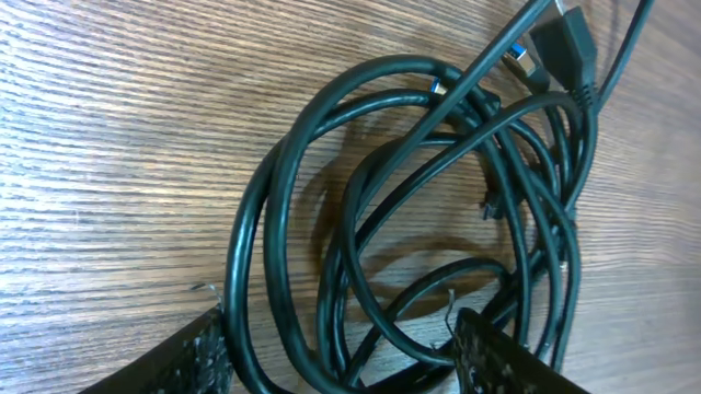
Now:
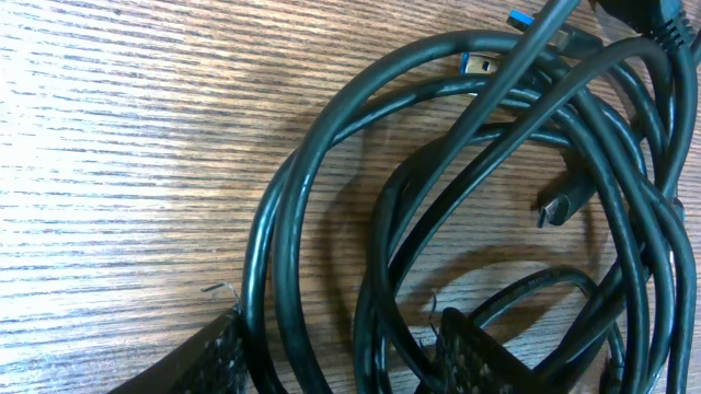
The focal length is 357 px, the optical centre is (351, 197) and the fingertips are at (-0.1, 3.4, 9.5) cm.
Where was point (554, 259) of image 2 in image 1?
[477, 250]
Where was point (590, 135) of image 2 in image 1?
[503, 163]
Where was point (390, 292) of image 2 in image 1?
[356, 261]
